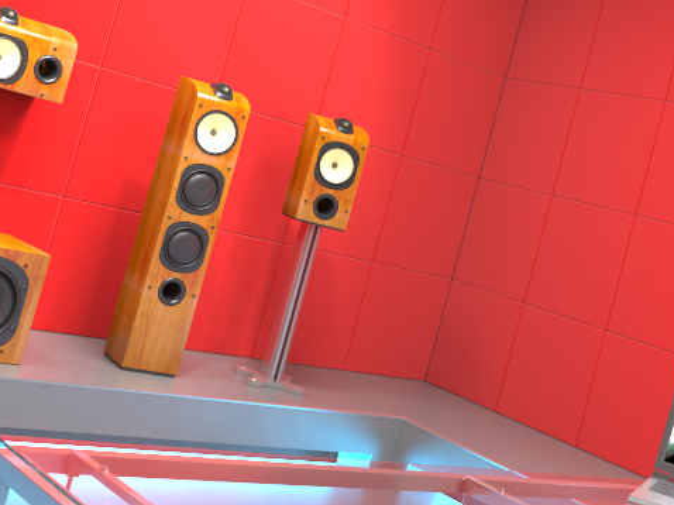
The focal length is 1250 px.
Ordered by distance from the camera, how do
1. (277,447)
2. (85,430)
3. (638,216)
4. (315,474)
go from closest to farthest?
1. (315,474)
2. (85,430)
3. (277,447)
4. (638,216)

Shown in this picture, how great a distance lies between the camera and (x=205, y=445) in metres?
4.65

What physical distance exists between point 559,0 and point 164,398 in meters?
2.72

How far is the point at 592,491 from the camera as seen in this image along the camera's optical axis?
2.11m

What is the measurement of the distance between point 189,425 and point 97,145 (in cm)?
115

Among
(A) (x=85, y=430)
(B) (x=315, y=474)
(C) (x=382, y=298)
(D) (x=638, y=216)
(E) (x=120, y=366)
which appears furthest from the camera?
(C) (x=382, y=298)

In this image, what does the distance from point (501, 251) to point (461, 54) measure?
3.07 feet

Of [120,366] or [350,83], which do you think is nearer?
[120,366]

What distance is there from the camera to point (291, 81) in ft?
17.2

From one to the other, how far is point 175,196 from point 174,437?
0.82 m

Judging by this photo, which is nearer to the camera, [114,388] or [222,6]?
[114,388]

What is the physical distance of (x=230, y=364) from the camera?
16.9ft

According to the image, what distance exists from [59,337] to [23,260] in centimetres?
78

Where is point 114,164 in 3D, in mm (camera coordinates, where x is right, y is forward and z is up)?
(-835, 4858, 338)

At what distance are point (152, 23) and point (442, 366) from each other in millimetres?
2159

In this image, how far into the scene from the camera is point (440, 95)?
5.71m

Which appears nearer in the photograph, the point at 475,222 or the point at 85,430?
the point at 85,430

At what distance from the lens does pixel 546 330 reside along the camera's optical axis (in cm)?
546

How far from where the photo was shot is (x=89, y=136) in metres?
4.78

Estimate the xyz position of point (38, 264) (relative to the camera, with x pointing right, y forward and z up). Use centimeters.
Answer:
(-93, 411, -3)

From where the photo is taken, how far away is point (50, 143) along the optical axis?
185 inches

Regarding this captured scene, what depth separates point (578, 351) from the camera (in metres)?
5.29

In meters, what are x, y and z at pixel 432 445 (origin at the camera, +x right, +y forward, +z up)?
(0.36, 4.75, -0.72)
